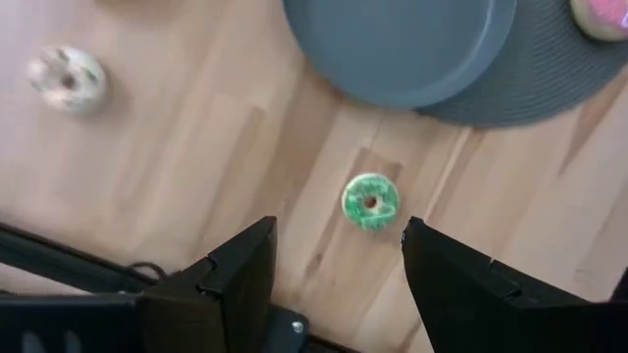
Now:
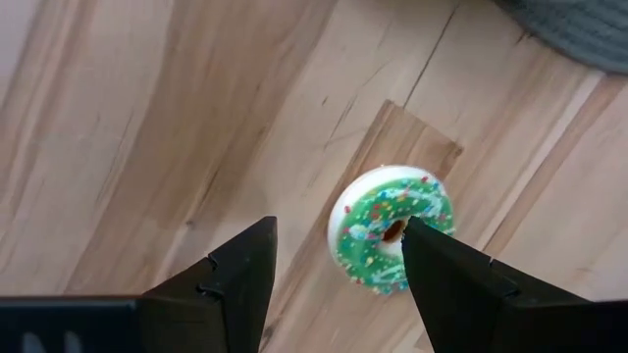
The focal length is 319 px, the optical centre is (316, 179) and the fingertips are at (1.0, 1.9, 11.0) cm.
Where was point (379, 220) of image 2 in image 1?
[359, 193]
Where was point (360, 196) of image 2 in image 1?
[353, 184]
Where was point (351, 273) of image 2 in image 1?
[354, 219]
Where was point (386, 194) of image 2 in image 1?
[362, 182]
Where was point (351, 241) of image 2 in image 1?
[351, 203]
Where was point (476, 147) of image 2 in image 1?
[410, 165]
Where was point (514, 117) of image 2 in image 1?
[427, 150]
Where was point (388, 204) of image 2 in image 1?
[363, 187]
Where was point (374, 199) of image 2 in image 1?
[357, 185]
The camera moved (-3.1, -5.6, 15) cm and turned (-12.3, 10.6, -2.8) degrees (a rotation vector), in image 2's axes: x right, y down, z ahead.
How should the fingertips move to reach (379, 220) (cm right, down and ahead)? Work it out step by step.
Same point in image 1: (359, 193)
Lens distortion: small
Corrected for the turn = (359, 193) rotated by (12.3, -10.6, 2.8) degrees = (301, 125)
Parallax in y = 125 - 220 = -95 px
Pixels from centre = 125 - 179 = -54 px
Depth = (focal length × move down - pixels from centre × move ahead) / parallax = (319 × (-5.6) - (-54) × 15) / (-95) = (-1786.4 - (-810)) / (-95) = -976.4 / (-95) = 10.3 cm
Right of the camera = (x - centre x) × depth / focal length = (379 - 316) × 10.3 / 319 = 2.0 cm
Down from the camera = (y - centre y) × depth / focal length = (220 - 179) × 10.3 / 319 = 1.3 cm
From the fingertips = (right, down, depth) - fingertips = (2.0, 1.3, 10.3) - (1.0, 1.9, 11.0) = (1.0, -0.6, -0.7) cm
Between the fingers? yes
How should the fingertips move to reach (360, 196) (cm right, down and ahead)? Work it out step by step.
Same point in image 1: (353, 184)
Lens distortion: small
Corrected for the turn = (353, 184) rotated by (12.3, -10.6, 2.8) degrees = (295, 115)
Parallax in y = 115 - 196 = -81 px
Pixels from centre = 115 - 179 = -64 px
Depth = (focal length × move down - pixels from centre × move ahead) / parallax = (319 × (-5.6) - (-64) × 15) / (-81) = (-1786.4 - (-960)) / (-81) = -826.4 / (-81) = 10.2 cm
Right of the camera = (x - centre x) × depth / focal length = (360 - 316) × 10.2 / 319 = 1.4 cm
Down from the camera = (y - centre y) × depth / focal length = (196 - 179) × 10.2 / 319 = 0.5 cm
From the fingertips = (right, down, depth) - fingertips = (1.4, 0.5, 10.2) - (1.0, 1.9, 11.0) = (0.4, -1.4, -0.8) cm
Between the fingers? maybe
